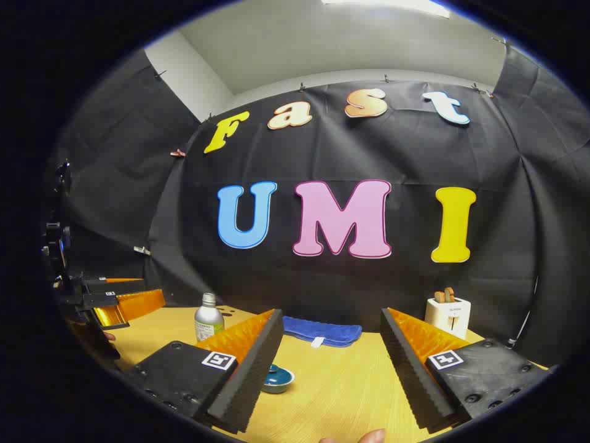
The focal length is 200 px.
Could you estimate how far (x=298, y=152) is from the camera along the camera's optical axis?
2.984 ft

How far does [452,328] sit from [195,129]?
221.2cm

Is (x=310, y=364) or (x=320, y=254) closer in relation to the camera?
(x=310, y=364)

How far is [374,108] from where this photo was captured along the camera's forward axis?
824 mm

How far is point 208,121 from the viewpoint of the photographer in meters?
1.427

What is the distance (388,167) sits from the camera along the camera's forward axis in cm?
71.5

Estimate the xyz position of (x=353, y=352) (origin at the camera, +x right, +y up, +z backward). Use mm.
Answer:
(157, -464, -467)

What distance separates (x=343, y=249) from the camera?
72.5 centimetres

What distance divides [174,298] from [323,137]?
52.83 inches

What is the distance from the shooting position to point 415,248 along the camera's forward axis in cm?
60.6

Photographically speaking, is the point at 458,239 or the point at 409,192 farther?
the point at 409,192

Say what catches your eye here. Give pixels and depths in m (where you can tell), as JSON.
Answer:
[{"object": "teal teacup lid", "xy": [277, 376]}, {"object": "blue cloth", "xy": [321, 331], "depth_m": 0.648}, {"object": "white toaster", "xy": [448, 315], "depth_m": 0.372}]

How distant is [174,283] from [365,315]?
1098 millimetres

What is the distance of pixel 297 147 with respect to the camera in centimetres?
92.2

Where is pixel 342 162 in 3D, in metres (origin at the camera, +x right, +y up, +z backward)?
(0.195, 0.294, -0.805)

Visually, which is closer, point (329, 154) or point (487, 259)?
point (487, 259)

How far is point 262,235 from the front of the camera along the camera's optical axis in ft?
2.865

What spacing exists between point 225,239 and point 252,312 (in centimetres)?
43.5
